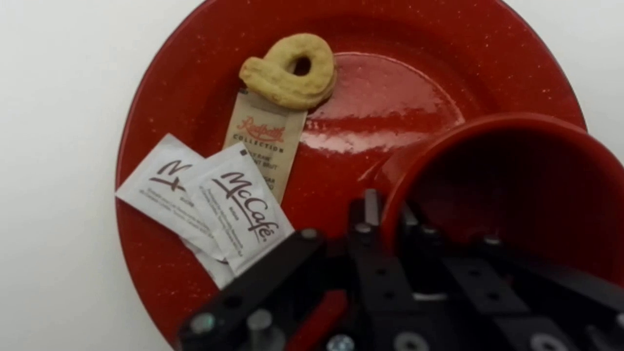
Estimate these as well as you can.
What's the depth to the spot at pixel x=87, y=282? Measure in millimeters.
204 millimeters
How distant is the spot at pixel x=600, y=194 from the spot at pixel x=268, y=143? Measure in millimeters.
151 millimeters
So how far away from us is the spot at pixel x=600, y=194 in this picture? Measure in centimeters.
12.7 centimeters
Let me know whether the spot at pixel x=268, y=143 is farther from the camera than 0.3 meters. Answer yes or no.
No
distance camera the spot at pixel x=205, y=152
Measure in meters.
0.199 meters
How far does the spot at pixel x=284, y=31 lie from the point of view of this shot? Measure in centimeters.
20.1 centimeters
